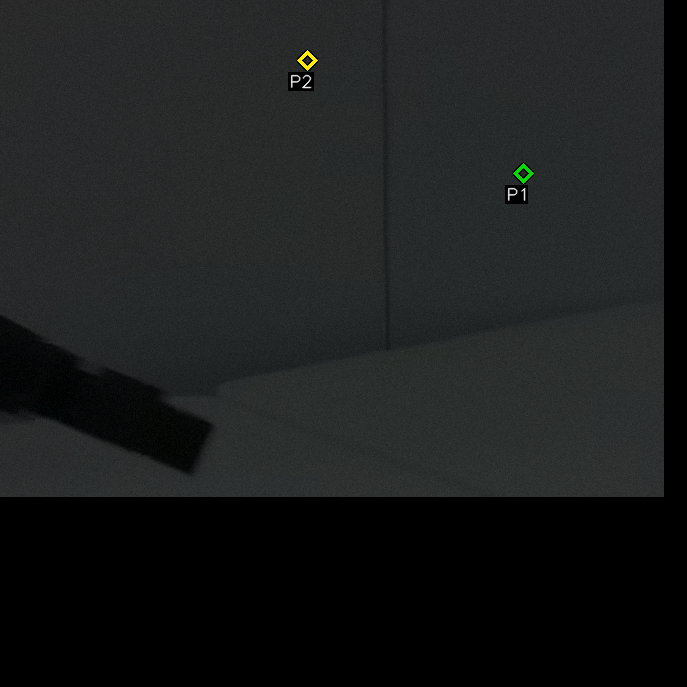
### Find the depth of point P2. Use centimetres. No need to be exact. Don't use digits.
One hundred centimetres

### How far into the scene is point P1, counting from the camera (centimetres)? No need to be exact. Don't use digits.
One hundred eleven centimetres

